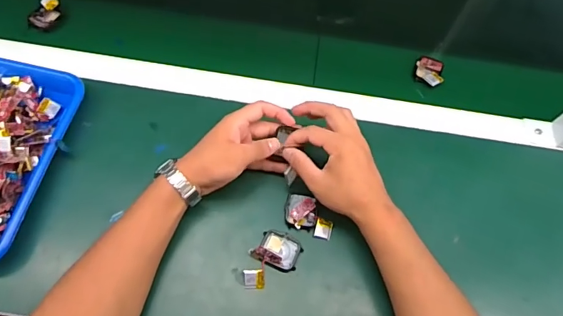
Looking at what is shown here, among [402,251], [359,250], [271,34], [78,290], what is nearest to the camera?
[78,290]

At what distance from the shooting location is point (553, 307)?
0.474 metres

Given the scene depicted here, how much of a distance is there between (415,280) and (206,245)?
0.224 m

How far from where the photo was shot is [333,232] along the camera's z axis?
1.589 ft

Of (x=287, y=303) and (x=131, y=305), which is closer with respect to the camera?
(x=131, y=305)

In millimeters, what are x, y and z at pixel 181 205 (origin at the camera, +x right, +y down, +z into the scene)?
(-106, 50, 447)

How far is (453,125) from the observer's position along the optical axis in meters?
0.568

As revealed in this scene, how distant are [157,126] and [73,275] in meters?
0.211

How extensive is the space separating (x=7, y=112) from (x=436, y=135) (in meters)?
0.529

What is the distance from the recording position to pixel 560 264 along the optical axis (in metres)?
0.506

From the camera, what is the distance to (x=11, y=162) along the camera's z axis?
473 millimetres

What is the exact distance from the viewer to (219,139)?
0.451m

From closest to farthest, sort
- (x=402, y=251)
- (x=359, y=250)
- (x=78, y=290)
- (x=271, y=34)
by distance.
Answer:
1. (x=78, y=290)
2. (x=402, y=251)
3. (x=359, y=250)
4. (x=271, y=34)

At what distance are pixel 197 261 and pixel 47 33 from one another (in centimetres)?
38.8

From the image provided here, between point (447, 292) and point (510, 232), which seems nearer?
point (447, 292)

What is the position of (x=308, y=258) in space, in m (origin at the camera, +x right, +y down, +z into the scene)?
(0.030, 0.114, 0.474)

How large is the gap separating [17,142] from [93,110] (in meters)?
0.090

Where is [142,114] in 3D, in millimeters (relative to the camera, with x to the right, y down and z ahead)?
(-176, -55, 534)

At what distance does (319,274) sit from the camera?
18.41 inches

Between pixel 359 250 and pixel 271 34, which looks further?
pixel 271 34

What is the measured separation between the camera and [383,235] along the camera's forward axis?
0.424m

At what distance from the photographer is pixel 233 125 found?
458mm

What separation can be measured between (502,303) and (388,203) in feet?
0.605
